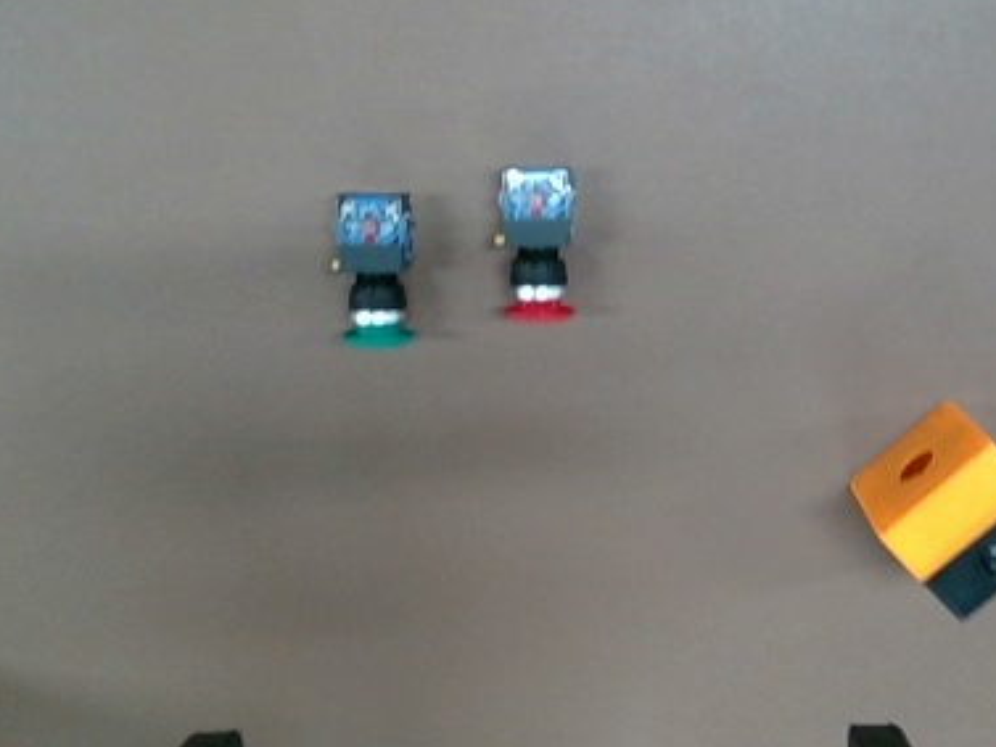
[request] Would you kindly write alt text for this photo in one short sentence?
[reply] Two small wind-up-style gadgets and an orange and dark block rest on a plain grey-brown surface.
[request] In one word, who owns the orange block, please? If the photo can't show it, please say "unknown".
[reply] Unknown
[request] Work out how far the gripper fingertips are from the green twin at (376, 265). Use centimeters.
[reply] 38.4 cm.
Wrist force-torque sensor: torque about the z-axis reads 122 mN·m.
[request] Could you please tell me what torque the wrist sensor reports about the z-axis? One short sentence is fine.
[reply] The wrist sensor reports a torque of 122 mN·m about the z-axis.
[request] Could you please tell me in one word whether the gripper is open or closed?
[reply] Open
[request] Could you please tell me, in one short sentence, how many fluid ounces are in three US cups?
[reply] There are 24 US fluid ounces in three US cups.
